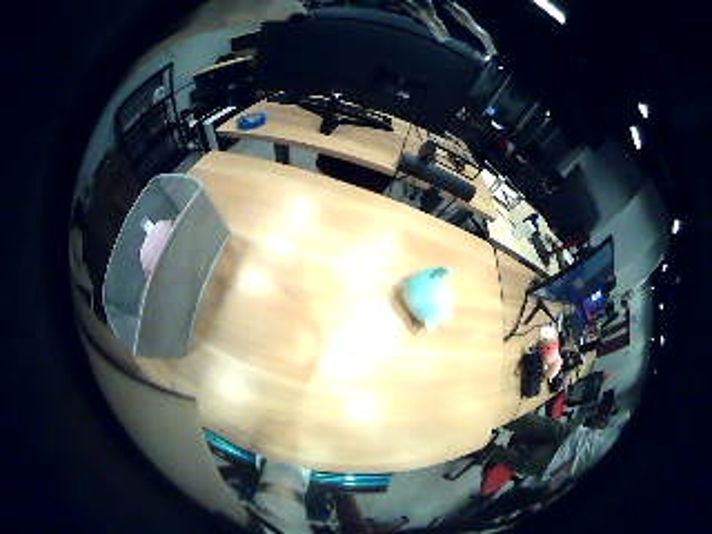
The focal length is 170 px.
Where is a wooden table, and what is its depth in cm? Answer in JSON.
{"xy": [334, 334], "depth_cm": 30.7}
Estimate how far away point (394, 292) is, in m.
0.386
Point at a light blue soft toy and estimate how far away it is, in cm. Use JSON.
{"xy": [430, 297], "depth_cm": 31.3}
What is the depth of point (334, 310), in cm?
33.0
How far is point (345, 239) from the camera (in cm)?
41.8
